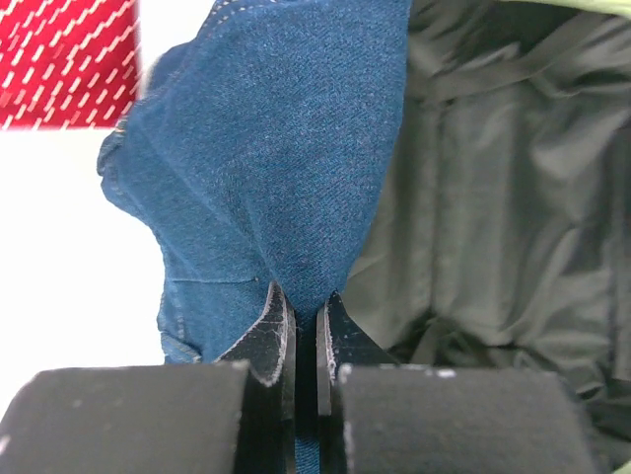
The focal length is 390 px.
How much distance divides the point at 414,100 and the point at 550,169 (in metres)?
0.166

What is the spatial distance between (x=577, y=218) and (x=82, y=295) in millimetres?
482

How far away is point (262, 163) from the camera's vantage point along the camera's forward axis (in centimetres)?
13.5

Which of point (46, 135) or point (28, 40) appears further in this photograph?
point (46, 135)

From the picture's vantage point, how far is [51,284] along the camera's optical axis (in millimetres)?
316

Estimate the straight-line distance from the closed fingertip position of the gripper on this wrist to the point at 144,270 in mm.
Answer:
234

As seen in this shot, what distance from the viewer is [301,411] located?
0.103 metres

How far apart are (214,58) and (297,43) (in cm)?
3.2

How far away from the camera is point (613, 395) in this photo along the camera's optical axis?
38.6cm

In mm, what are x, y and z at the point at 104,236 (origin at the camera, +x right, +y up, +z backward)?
(-178, 1, -324)

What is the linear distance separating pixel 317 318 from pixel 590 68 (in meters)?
0.413

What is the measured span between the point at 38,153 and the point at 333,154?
29.6 cm

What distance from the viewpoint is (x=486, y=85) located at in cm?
37.7

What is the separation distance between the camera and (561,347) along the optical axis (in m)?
0.400

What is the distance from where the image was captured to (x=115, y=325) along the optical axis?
0.328m

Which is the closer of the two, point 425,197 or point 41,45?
point 41,45

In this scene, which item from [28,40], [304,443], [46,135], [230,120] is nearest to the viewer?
[304,443]

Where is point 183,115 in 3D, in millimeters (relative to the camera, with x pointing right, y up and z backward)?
(-52, 49, -153)

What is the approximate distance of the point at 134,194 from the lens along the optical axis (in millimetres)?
180

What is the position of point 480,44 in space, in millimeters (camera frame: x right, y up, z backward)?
(157, 181, -358)

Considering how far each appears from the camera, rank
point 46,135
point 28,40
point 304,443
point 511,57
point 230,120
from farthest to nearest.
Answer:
1. point 511,57
2. point 46,135
3. point 28,40
4. point 230,120
5. point 304,443

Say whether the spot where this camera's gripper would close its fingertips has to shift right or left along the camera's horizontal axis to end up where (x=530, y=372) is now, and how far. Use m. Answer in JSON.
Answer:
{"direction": "right", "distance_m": 0.022}

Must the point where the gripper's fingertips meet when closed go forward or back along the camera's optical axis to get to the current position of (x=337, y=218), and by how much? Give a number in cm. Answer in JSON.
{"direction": "back", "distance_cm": 1.9}

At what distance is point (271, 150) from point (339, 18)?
5.2 cm

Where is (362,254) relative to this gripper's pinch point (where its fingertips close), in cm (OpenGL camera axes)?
(4.7, 0.6, -20.6)

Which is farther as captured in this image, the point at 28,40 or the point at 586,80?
the point at 586,80

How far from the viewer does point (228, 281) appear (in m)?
0.167
